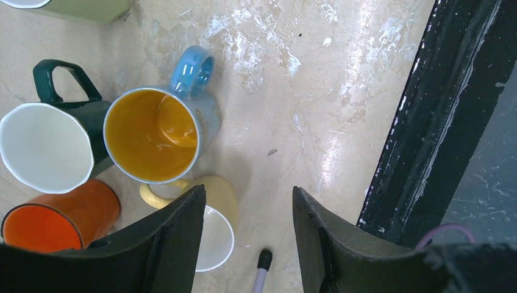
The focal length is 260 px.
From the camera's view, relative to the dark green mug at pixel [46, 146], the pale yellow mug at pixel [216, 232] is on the right.
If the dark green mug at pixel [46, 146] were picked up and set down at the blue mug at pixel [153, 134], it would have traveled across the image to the right.
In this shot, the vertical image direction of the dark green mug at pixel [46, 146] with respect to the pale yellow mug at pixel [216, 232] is up.
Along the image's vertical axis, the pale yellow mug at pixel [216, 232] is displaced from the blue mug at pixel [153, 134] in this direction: down.
